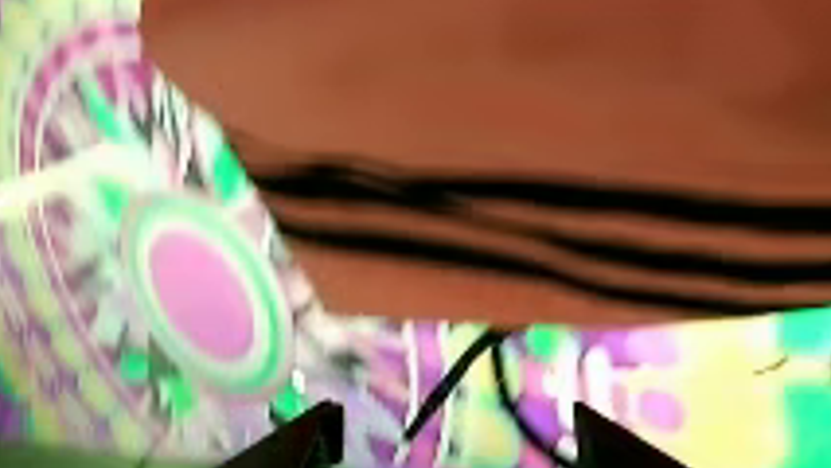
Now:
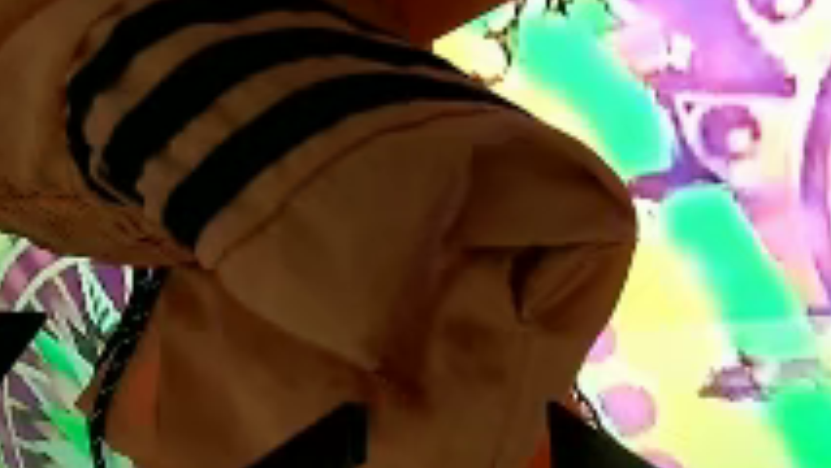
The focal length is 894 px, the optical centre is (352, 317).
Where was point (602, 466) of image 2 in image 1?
on the gripper
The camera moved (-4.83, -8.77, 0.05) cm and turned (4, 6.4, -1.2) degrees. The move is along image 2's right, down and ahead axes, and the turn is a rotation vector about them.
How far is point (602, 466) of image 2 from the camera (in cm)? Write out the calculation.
Match in image 1: it moves with the camera, so can't triangulate
Depth ~ 13.5 cm
